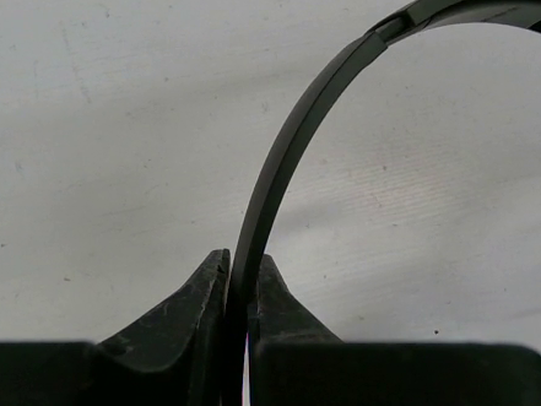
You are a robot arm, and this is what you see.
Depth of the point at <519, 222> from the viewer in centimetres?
32.1
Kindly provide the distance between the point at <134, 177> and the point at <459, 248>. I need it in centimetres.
21.8
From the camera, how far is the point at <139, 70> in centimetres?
32.5
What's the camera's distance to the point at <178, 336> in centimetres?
8.3
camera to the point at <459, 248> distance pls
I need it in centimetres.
31.7
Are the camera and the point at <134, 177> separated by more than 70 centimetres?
no
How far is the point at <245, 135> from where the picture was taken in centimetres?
32.2
